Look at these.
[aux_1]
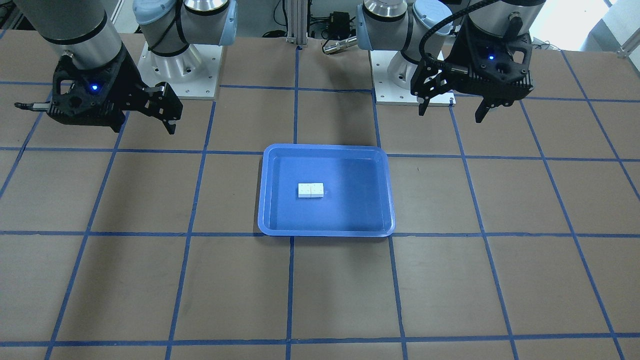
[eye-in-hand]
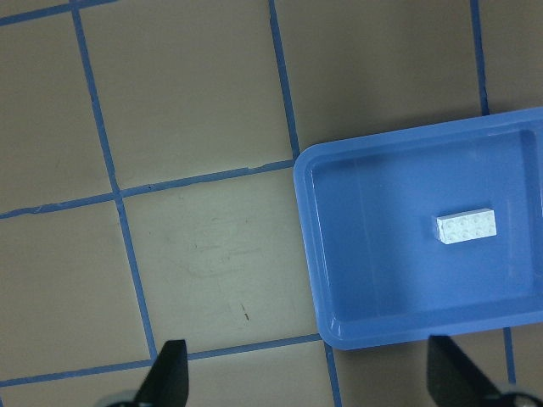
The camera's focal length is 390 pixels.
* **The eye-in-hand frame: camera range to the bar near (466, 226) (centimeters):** 49
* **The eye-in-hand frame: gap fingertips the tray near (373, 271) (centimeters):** 38
